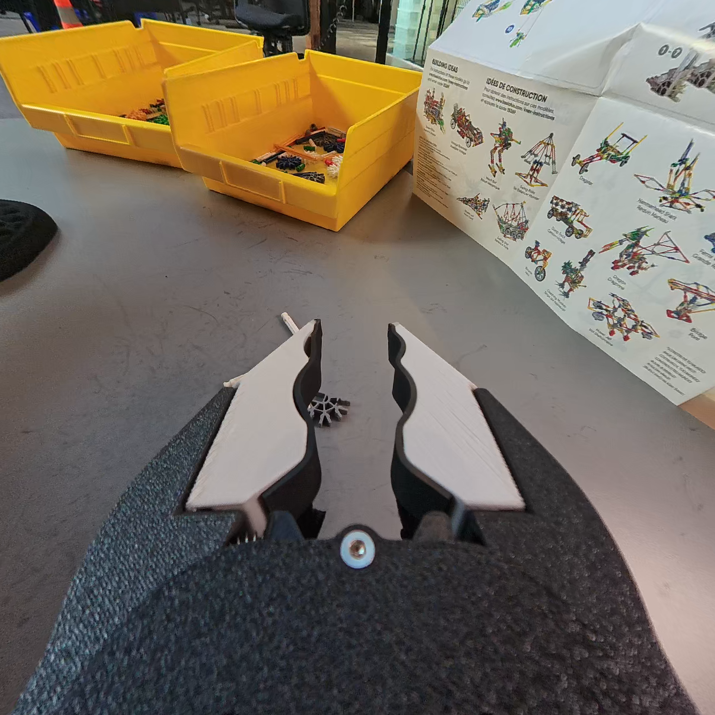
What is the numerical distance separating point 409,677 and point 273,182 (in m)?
0.362

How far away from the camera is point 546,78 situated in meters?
0.230

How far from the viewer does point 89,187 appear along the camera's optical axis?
360 mm

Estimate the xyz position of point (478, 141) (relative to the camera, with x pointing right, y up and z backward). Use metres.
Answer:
(0.120, 0.214, -0.296)

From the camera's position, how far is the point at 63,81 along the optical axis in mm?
403

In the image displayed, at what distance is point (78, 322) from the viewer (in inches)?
9.25

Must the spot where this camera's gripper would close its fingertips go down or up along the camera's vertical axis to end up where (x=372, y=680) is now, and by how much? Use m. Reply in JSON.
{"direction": "down", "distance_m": 0.056}

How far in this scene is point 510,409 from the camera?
0.219 metres

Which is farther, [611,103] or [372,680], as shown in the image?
[611,103]

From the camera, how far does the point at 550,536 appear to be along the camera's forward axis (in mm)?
58

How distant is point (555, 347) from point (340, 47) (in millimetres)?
5775

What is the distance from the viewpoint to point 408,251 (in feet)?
1.089

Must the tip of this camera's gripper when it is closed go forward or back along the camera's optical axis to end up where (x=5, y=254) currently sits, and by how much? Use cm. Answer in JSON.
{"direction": "forward", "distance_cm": 10.4}

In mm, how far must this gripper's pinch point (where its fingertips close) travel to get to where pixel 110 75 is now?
641

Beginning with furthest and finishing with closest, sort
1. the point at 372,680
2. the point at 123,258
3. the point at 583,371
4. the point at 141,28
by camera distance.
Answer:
the point at 141,28 > the point at 123,258 > the point at 583,371 > the point at 372,680

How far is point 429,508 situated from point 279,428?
42 millimetres

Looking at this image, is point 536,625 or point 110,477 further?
point 110,477

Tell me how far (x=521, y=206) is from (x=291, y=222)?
0.797 ft

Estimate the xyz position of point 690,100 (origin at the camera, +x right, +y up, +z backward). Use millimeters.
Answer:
(197, 152, -177)

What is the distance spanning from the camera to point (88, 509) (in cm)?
15.9

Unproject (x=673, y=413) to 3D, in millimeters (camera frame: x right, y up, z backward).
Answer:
(239, -42, -227)

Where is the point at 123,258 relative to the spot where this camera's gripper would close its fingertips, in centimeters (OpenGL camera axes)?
(-22.3, 8.0, -13.3)

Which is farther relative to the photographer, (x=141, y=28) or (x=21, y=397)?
(x=141, y=28)

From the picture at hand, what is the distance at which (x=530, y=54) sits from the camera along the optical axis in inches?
9.39

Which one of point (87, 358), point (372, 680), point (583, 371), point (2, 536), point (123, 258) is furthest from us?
point (123, 258)

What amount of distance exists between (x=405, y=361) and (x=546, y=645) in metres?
0.076

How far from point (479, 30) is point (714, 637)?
18.12 inches
